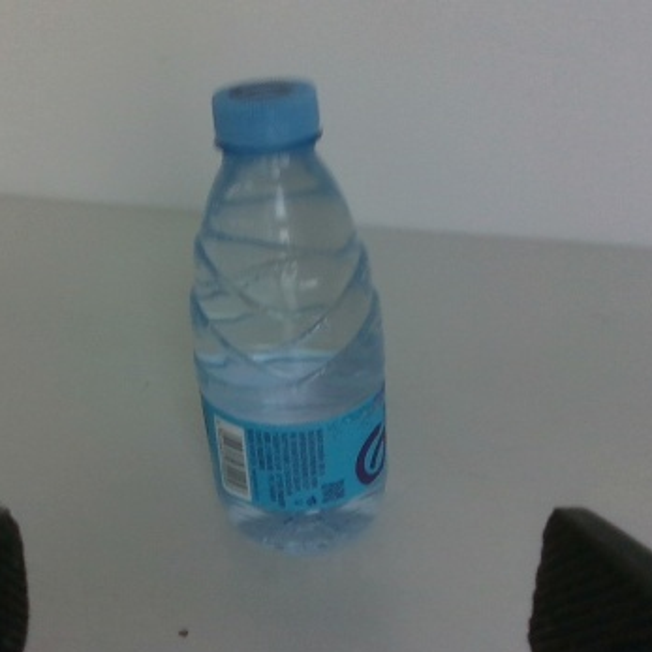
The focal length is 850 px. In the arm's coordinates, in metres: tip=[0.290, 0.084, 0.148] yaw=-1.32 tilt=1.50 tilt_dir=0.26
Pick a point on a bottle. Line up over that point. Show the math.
Bottle: pixel (290, 339)
Spot straight below the gripper: below the image
Offset right in the image ≈ 0.007 m
Offset up in the image ≈ 0.147 m
Image right, in the arm's axes = (cos(yaw), sin(yaw)) = (cos(-1.32), sin(-1.32)) = (0.248, -0.969)
Image up, in the arm's axes = (-sin(yaw), cos(yaw)) = (0.969, 0.248)
Move = offset right × image right + offset up × image up = 0.007 × (0.248, -0.969) + 0.147 × (0.969, 0.248) = (0.144, 0.030) m
Goal = tip + move = (0.290, 0.084) + (0.144, 0.030) = (0.434, 0.114) m
Length of the move = √(0.144² + 0.030²) = 0.147 m
Already lined up (within 0.02 m)? 0.147 ≥ 0.02, so no
